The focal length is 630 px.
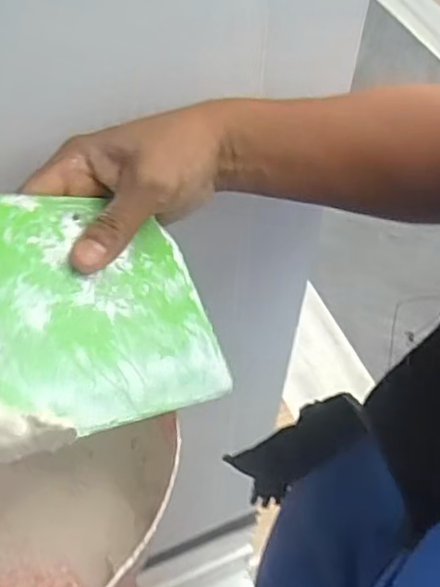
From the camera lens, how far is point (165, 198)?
1.177ft

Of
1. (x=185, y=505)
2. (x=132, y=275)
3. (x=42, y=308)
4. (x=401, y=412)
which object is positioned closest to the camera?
(x=401, y=412)

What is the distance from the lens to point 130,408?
352 millimetres

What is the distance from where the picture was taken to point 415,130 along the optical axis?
0.41 m

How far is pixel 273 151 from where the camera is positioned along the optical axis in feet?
1.32

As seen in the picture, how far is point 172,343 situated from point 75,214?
95 millimetres

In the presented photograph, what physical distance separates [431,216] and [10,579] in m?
0.36

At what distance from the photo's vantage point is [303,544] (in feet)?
1.26

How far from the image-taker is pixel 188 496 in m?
1.41

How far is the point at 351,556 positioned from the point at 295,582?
0.05 metres

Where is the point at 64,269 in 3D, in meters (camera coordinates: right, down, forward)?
(-0.085, -0.014, 0.348)

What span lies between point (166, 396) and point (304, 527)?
0.12 metres

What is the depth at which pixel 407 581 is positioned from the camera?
0.27 metres

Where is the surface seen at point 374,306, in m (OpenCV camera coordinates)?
(0.560, 0.045, 2.264)

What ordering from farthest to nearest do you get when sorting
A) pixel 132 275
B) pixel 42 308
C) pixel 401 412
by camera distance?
pixel 132 275, pixel 42 308, pixel 401 412

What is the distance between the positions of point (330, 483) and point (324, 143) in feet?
0.70

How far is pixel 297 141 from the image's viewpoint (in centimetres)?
40.4

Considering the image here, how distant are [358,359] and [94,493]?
6.129 feet

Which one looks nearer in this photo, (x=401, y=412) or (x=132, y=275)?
(x=401, y=412)

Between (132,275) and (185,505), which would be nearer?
(132,275)

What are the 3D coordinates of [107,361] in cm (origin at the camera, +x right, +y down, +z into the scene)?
(-6.1, 3.7, 35.2)

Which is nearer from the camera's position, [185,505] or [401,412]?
[401,412]

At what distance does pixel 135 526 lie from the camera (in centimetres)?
40.2
